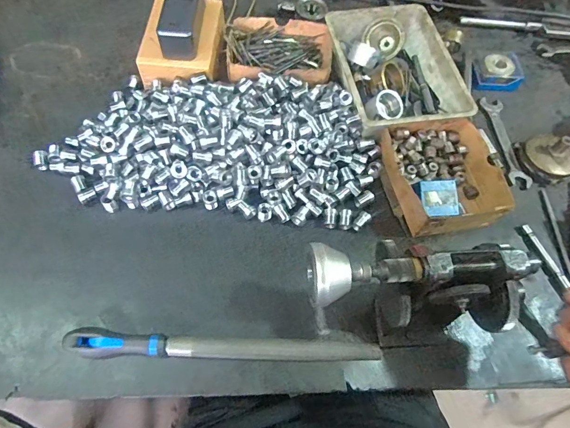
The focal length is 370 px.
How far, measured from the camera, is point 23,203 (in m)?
0.50

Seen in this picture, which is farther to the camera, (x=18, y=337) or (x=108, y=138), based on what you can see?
(x=108, y=138)

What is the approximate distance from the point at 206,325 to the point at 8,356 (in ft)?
0.76

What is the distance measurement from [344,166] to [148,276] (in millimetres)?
319

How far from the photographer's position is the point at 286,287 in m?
0.48

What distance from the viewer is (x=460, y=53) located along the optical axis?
2.310 ft

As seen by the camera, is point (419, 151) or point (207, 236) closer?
point (207, 236)

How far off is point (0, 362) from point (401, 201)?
544mm

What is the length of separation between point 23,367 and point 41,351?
0.02 metres

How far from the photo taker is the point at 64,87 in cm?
60.4

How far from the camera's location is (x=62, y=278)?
46.4cm

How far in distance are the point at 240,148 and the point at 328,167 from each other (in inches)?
5.08

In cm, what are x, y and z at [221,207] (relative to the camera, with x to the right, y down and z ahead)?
(-9.0, -1.0, 52.0)

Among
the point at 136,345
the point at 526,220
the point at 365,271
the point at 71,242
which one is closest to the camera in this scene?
the point at 365,271

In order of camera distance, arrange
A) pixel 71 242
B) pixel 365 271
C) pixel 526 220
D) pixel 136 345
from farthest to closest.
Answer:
pixel 526 220, pixel 71 242, pixel 136 345, pixel 365 271

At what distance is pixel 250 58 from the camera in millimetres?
623

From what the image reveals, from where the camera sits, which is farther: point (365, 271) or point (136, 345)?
point (136, 345)

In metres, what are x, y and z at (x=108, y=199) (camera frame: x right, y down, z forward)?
(-0.243, -0.020, 0.493)

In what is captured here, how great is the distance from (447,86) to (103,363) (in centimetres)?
62.1

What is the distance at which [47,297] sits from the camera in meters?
0.45

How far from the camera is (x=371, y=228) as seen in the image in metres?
0.53

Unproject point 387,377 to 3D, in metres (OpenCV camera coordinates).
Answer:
(0.118, 0.190, 0.444)

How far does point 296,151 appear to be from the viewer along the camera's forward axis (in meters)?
0.54
